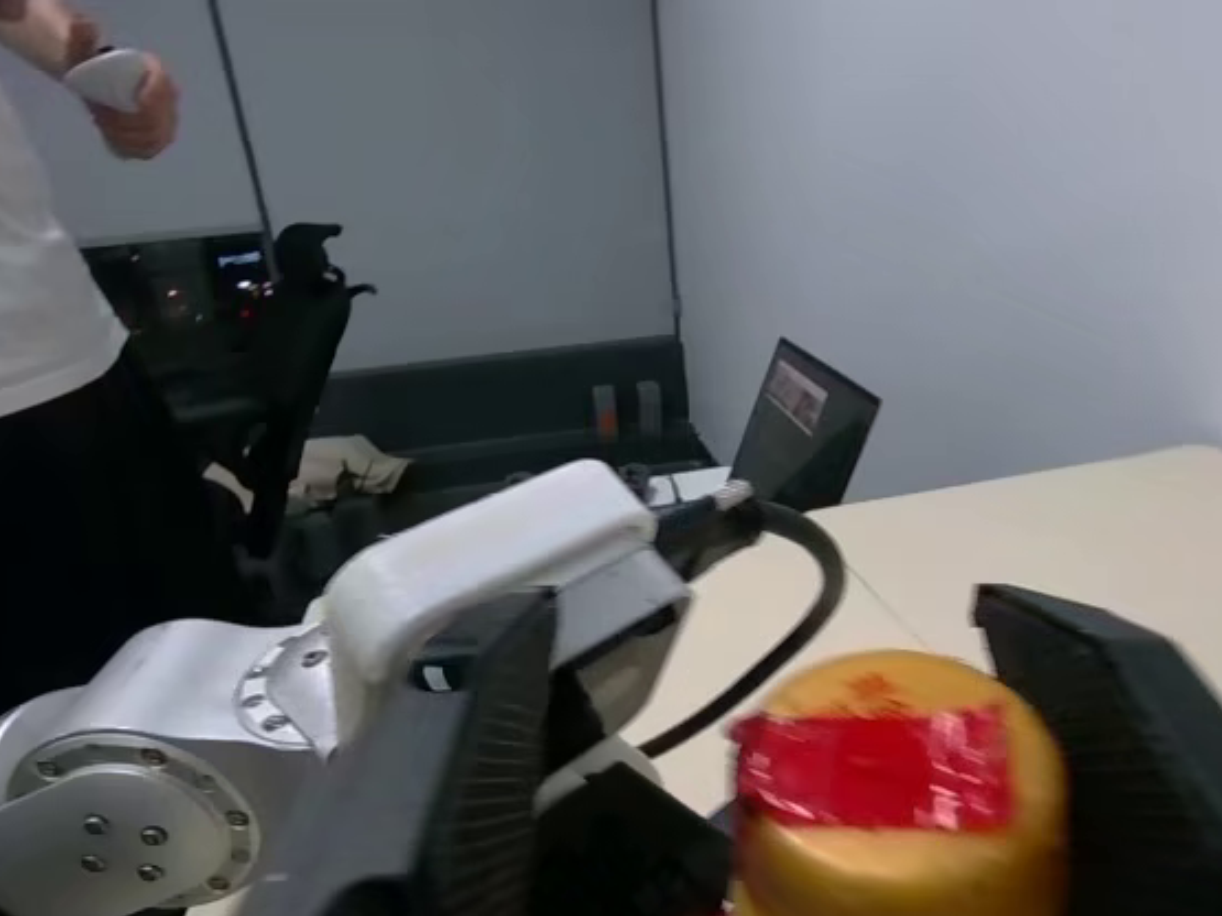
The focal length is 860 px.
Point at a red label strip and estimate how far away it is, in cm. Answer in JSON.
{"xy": [888, 771], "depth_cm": 7.9}
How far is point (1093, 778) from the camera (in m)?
0.07
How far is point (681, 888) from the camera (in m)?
0.13
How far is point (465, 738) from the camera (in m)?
0.07
